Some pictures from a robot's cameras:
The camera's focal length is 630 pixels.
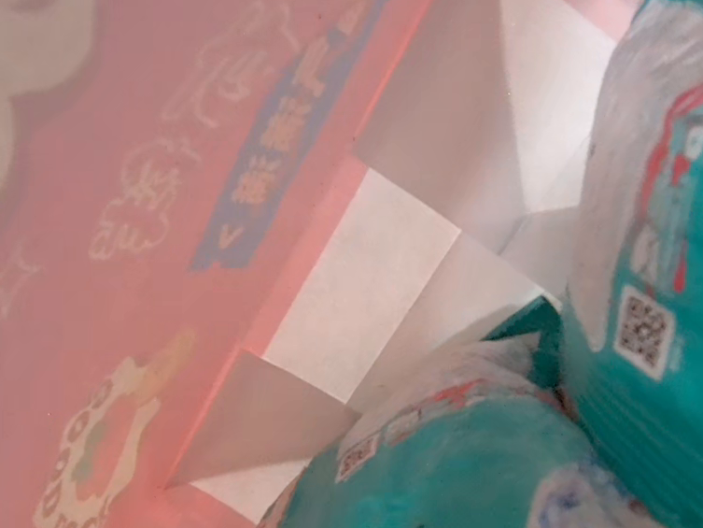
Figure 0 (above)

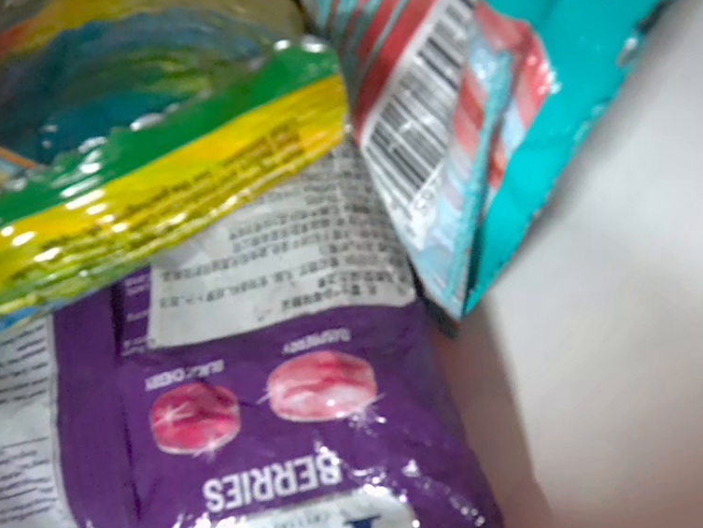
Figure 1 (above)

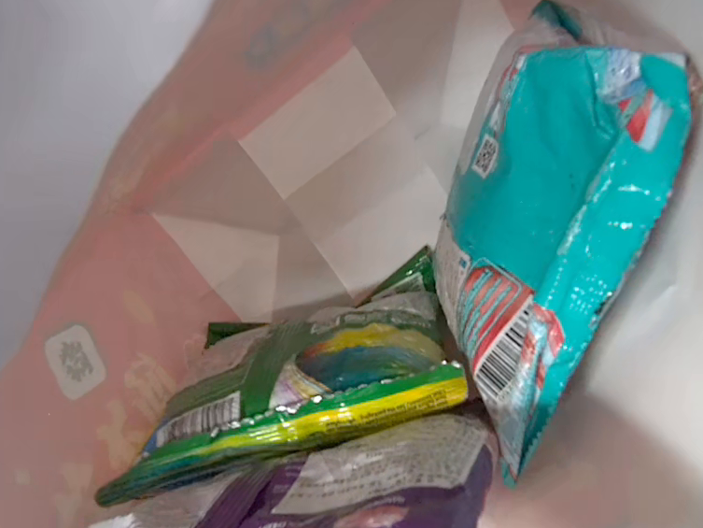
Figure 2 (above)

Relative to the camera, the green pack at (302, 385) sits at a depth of 21 centimetres.
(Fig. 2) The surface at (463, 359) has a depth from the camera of 23 centimetres.
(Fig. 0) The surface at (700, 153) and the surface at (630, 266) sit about 2 centimetres from each other.
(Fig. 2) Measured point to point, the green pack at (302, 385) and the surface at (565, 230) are 10 centimetres apart.
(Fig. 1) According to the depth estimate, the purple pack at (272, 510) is 9 centimetres from the camera.
